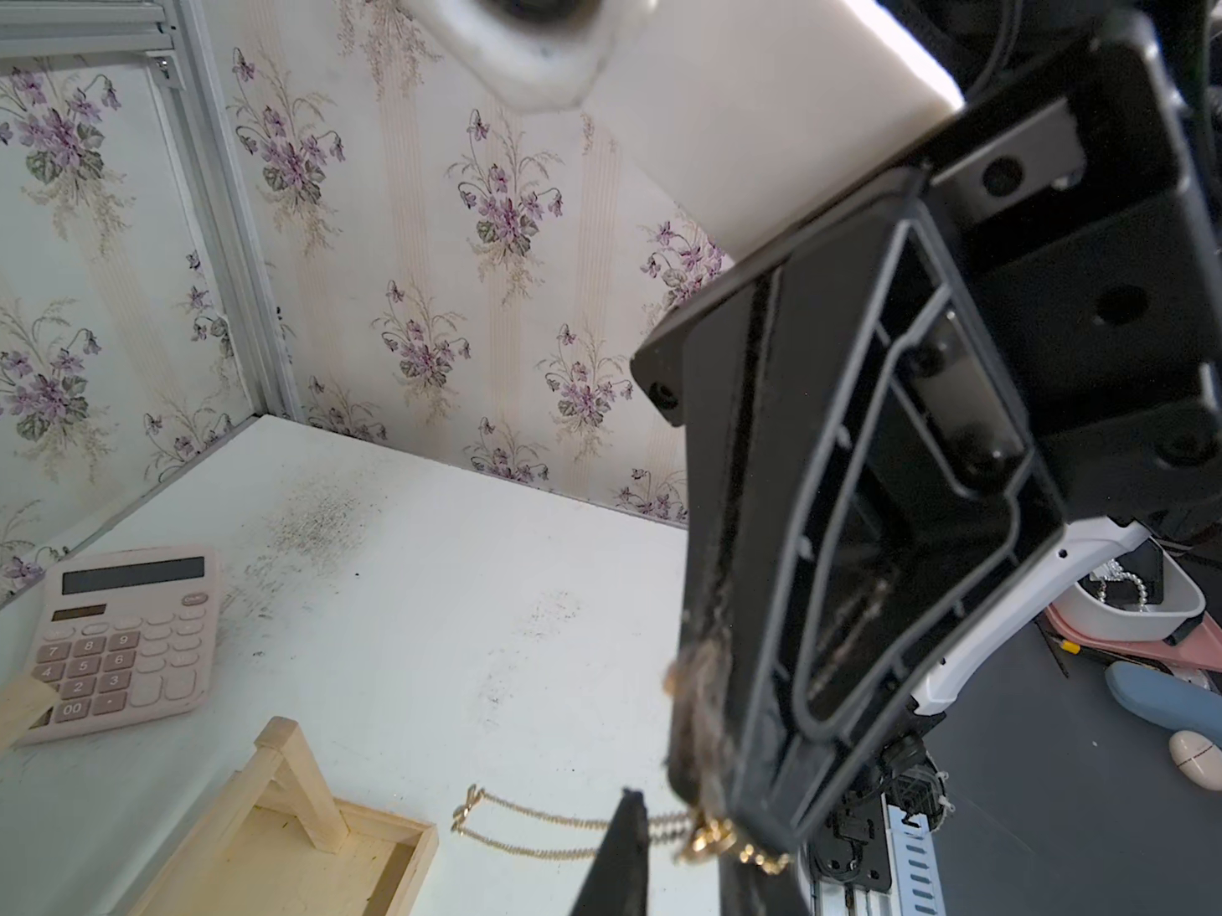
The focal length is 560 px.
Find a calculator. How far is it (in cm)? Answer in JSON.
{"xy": [123, 646], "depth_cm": 46.7}
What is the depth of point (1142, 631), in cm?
71.1
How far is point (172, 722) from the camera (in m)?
0.454
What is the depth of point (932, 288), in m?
0.085
